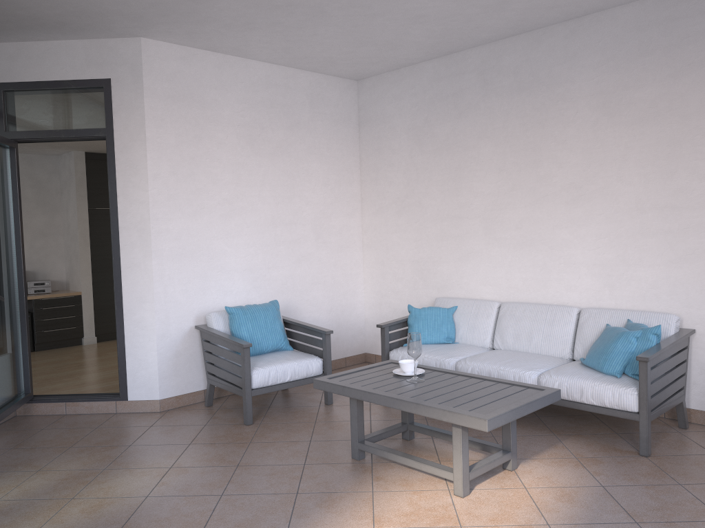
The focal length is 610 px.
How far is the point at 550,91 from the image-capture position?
15.5 feet

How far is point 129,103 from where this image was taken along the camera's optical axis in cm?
467

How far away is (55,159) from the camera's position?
880 cm

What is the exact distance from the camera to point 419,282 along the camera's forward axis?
5.79 metres

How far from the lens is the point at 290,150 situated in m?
5.65

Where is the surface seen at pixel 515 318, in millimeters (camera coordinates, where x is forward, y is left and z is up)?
(4779, -1275, -428)

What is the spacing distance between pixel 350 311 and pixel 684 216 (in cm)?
319

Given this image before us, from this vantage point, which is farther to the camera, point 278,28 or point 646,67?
point 278,28

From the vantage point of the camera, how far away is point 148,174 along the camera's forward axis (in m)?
4.70

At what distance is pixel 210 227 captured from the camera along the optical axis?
508 centimetres

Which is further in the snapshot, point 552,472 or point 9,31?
point 9,31

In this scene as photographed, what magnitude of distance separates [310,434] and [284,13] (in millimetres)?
2910

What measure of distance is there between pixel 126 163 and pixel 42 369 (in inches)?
140

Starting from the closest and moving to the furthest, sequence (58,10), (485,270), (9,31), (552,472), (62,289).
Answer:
(552,472) → (58,10) → (9,31) → (485,270) → (62,289)

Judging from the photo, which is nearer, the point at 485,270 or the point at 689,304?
the point at 689,304

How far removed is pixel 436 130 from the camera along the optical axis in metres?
5.53

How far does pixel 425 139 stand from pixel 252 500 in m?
3.64

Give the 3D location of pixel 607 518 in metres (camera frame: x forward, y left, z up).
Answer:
(2.84, -1.19, -1.19)

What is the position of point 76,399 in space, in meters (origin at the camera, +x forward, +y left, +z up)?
(4.81, 2.18, -1.07)

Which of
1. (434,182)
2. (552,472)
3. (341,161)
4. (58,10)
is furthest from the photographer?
(341,161)

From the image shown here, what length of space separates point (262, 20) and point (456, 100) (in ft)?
6.14

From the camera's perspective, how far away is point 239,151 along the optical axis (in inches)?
207

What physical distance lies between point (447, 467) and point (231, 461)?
133 centimetres
